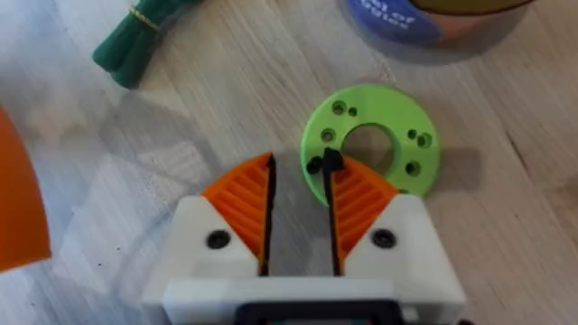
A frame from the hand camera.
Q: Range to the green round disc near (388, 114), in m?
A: 0.210m
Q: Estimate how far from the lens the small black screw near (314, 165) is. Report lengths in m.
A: 0.215m
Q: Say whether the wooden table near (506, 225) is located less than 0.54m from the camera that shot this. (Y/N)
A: Y
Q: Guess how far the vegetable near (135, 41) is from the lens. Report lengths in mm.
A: 220mm
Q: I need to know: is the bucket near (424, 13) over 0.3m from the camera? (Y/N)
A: N
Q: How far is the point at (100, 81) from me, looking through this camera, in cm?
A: 23.9cm
